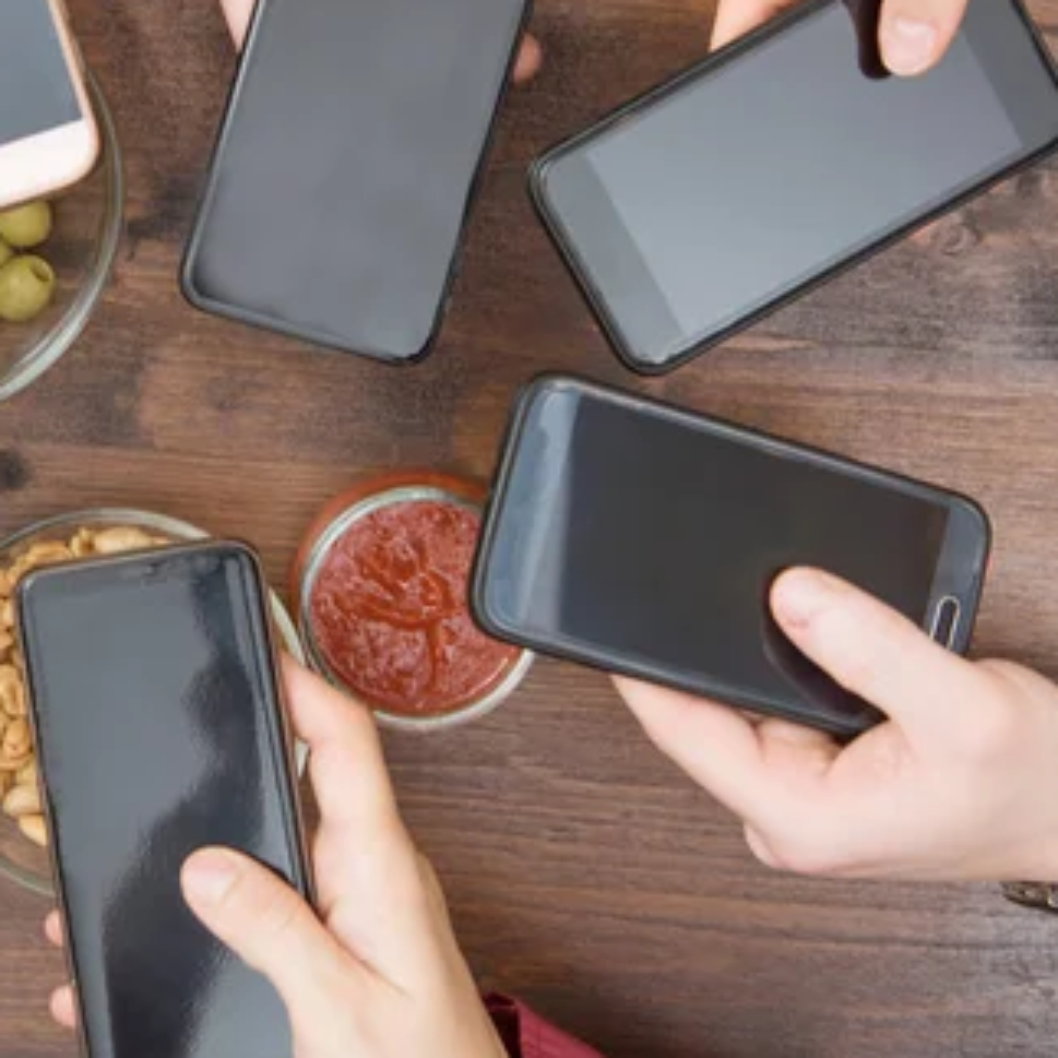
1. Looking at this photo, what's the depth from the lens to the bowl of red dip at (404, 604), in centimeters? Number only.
66.9
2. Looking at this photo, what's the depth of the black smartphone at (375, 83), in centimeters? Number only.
63.1
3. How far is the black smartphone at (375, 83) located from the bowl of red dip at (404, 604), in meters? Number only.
0.164
